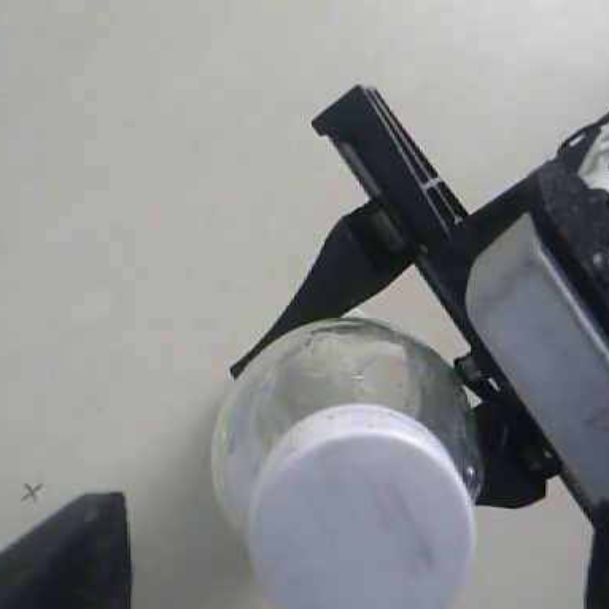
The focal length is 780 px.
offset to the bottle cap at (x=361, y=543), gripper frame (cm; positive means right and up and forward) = (-0.2, 0.1, 0.2)
